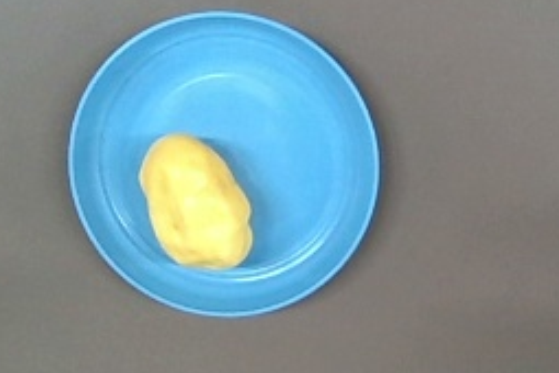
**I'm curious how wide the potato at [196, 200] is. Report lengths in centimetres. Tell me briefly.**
The real-world width of the potato at [196, 200] is close to 5.9 centimetres.

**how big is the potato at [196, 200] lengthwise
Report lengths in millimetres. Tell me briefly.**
Judging from the image, the potato at [196, 200] is about 87 millimetres long.

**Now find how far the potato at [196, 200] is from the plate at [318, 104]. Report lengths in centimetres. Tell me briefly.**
The potato at [196, 200] lies at a distance from the plate at [318, 104] of about 10.2 centimetres.

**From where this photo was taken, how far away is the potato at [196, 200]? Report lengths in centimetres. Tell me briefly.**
Looking through the camera, the potato at [196, 200] is about 51.4 centimetres away.

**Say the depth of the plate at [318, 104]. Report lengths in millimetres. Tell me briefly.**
The distance between the lens and the plate at [318, 104] is 552 millimetres.

